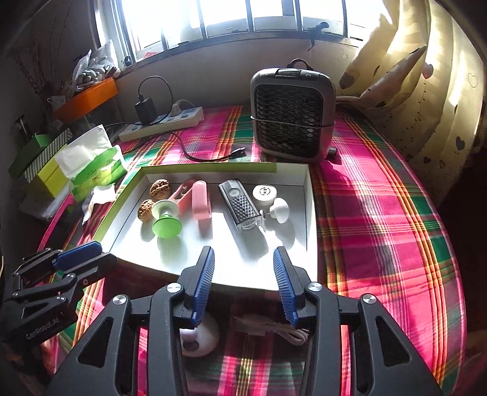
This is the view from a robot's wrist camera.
Query: Please say whether the black remote at (241, 206) is narrow enough for gripper fingers that open to 1 centimeter.
[a] Yes [b] No
Result: [b]
Query: Find the white knob at (278, 208) in the image. Is the white round gadget at (201, 335) to the right or left of it?
[a] left [b] right
Result: [a]
Query: Compared to the white round gadget at (201, 335), is the white cap at (264, 193) down or up on screen?
[a] up [b] down
Result: [a]
Query: From the white knob at (278, 208), in which camera directions and by how much does the pink clip at (201, 198) lie? Left/right, up/down, forward/back please.
[a] 8 centimeters right, then 1 centimeter up, then 2 centimeters forward [b] 8 centimeters left, then 1 centimeter up, then 2 centimeters forward
Result: [b]
Query: Hey, the place where the black remote at (241, 206) is: how would the pink clip at (201, 198) have to move to get there, in the camera's left/right, up/down and forward/back?
[a] 5 centimeters right, then 1 centimeter down, then 2 centimeters back [b] 5 centimeters left, then 1 centimeter down, then 2 centimeters back
Result: [a]
